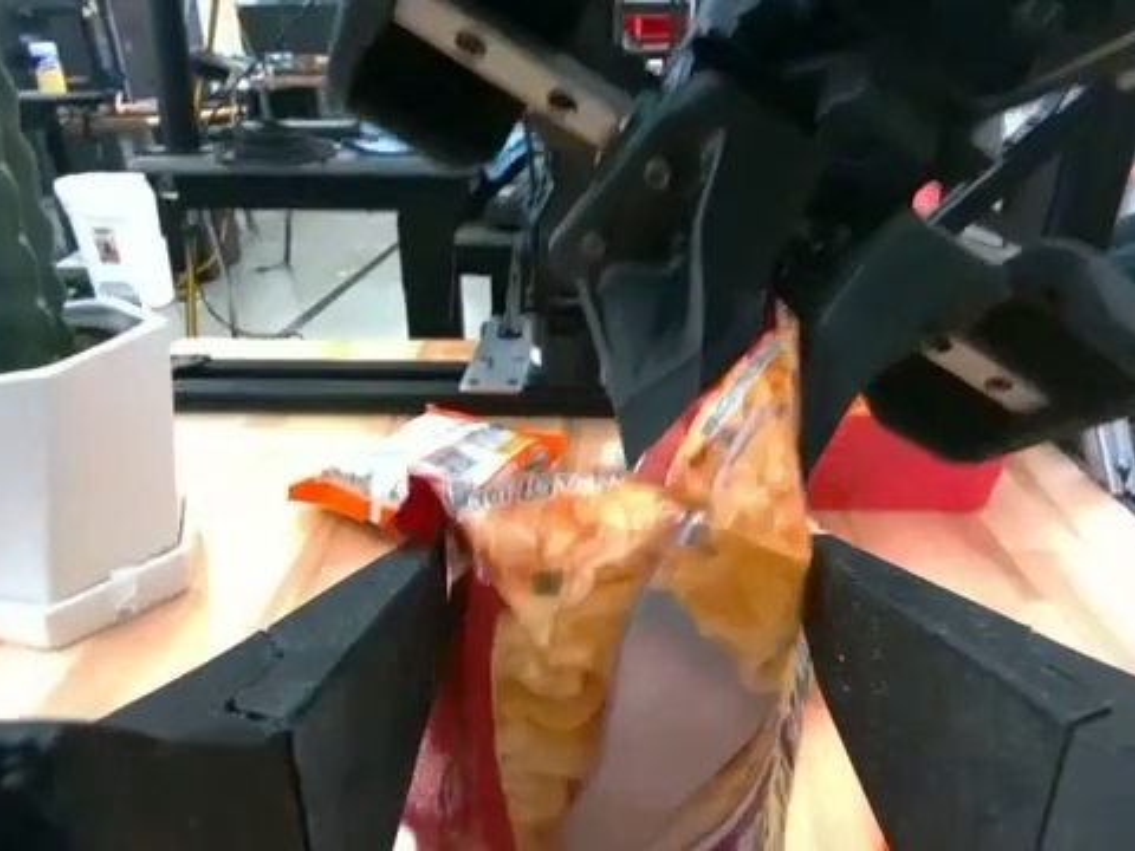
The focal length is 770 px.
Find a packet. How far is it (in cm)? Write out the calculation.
Pixel: (608, 743)
Edge pixels: (452, 596), (799, 588)
Span in the image = √((799 − 452)² + (596 − 588)²) = 347 px
Physical span ≈ 4.5 cm
Distance = focal length × physical span / span in the image = 770 × 4.5 / 347 = 10.0 cm
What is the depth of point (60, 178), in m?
3.65
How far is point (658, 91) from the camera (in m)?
0.14
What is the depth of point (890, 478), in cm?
46.1
